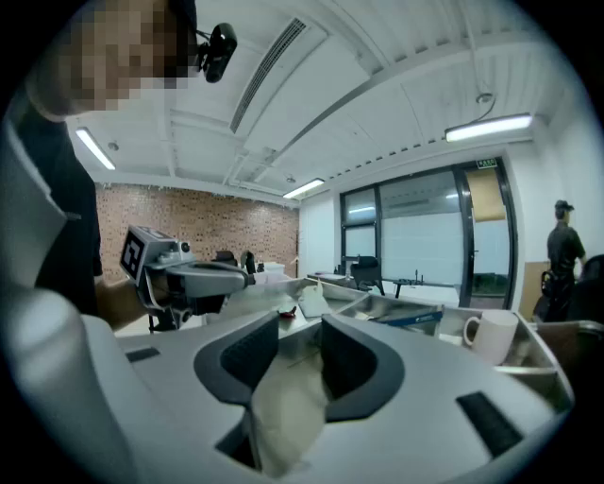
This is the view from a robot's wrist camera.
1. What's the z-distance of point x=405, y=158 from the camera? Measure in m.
2.00
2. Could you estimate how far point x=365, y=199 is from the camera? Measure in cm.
302
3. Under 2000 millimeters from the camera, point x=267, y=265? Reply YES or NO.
NO
